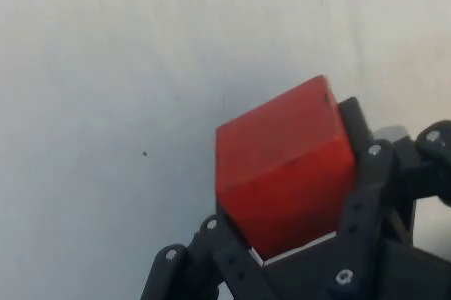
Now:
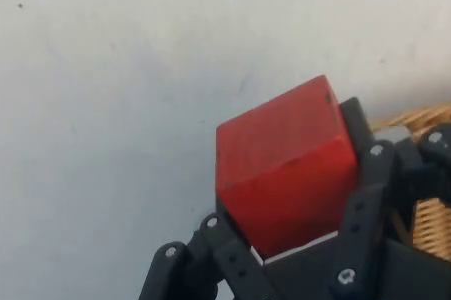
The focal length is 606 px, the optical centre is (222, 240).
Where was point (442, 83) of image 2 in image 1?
out of view
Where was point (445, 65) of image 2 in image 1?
out of view
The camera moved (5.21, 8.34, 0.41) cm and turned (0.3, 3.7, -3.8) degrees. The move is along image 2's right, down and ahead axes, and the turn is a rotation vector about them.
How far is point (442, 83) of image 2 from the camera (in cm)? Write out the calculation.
Same point in image 1: out of view, so can't triangulate
Depth: about 36.8 cm
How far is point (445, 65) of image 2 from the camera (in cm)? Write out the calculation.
Same point in image 1: out of view, so can't triangulate
Depth: about 36.2 cm
